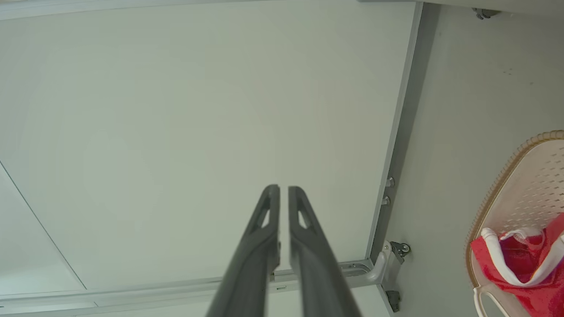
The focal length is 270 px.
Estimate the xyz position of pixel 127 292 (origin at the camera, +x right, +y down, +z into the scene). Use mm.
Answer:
(-628, 541, 1038)

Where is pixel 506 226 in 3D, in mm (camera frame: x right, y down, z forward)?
(363, 110, 432)

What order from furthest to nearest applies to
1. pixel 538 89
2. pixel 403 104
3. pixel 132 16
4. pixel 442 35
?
pixel 403 104, pixel 442 35, pixel 132 16, pixel 538 89

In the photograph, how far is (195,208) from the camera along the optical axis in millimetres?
899

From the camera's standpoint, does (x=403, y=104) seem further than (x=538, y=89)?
Yes

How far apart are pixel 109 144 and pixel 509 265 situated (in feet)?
3.034

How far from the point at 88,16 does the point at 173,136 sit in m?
0.339

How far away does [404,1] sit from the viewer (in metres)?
0.662

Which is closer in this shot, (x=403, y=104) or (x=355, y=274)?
(x=403, y=104)

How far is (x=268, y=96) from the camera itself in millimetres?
748

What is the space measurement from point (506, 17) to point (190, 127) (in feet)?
2.466

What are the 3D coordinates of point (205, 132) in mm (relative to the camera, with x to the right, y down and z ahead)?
(-222, -75, 775)

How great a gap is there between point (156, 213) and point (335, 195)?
0.619 meters

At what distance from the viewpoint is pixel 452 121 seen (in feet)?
2.248

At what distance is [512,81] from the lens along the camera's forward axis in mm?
518

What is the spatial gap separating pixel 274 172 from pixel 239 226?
0.827 ft

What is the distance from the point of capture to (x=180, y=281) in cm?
106.7

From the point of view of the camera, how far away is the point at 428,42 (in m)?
0.745

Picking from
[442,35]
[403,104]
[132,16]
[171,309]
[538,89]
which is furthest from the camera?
[171,309]

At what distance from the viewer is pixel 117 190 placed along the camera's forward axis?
32.67 inches

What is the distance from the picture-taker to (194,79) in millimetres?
702

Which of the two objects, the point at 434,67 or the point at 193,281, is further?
the point at 193,281

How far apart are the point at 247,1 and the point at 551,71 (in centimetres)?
60.2
